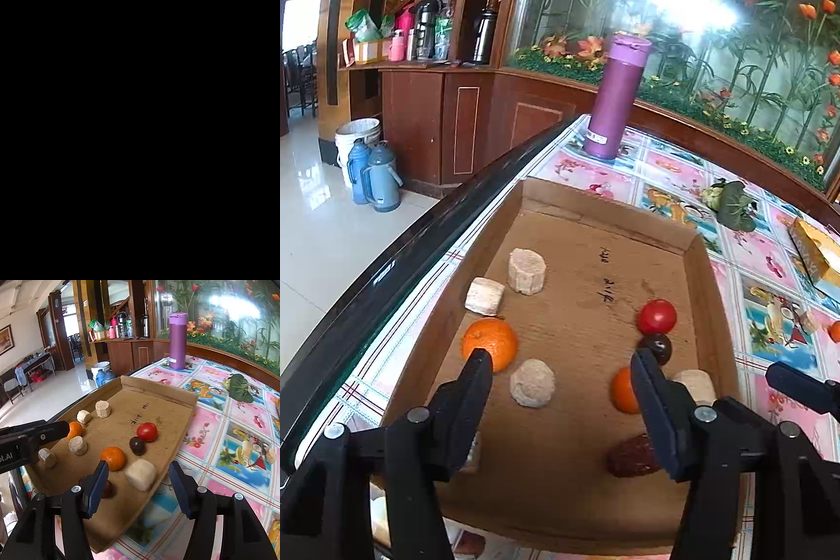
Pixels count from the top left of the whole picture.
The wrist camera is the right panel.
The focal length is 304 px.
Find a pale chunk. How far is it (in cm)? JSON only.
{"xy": [533, 383], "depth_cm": 16.8}
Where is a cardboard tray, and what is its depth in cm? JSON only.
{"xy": [707, 298], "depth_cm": 25.7}
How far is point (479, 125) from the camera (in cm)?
134.1
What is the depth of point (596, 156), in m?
0.489
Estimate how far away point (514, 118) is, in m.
1.306
